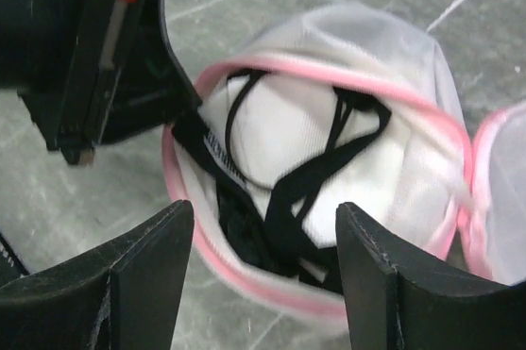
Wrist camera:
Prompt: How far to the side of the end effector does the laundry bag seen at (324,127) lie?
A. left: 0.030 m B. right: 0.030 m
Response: B

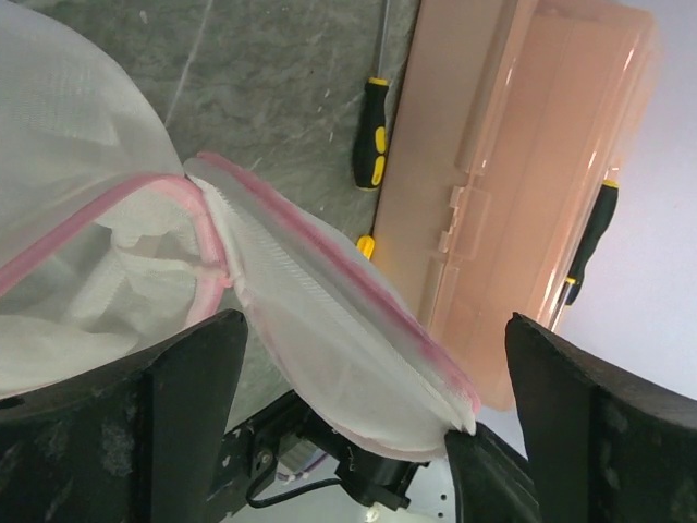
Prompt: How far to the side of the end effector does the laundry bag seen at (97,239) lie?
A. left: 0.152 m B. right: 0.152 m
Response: A

